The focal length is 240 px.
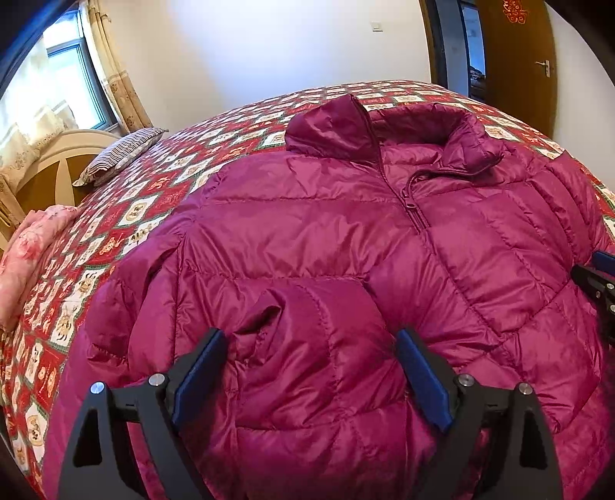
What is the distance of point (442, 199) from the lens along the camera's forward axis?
0.514 ft

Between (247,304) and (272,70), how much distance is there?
2114 millimetres

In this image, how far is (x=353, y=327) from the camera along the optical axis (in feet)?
0.314

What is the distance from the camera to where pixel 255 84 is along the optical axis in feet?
4.995

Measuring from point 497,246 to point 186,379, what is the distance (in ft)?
0.527

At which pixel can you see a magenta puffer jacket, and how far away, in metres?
(331,239), 0.138 metres

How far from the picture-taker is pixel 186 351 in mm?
91

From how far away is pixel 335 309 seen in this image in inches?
3.97

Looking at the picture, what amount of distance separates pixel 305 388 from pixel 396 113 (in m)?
0.289

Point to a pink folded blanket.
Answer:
(31, 246)

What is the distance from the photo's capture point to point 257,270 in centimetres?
12.4

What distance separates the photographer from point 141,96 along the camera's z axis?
117.7cm

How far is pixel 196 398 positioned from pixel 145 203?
43.2 cm

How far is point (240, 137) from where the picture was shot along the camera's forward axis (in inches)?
17.87

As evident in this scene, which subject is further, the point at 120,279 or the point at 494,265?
the point at 120,279

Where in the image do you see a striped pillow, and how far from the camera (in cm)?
(119, 158), 84.5 cm

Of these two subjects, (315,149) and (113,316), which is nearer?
(113,316)

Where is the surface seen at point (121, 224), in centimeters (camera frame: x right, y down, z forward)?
(-35.4, -7.6, 33.5)

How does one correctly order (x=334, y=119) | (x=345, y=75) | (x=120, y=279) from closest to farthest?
(x=120, y=279) → (x=334, y=119) → (x=345, y=75)

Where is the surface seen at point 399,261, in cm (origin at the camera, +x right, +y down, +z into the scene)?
(4.8, -0.2, 12.0)
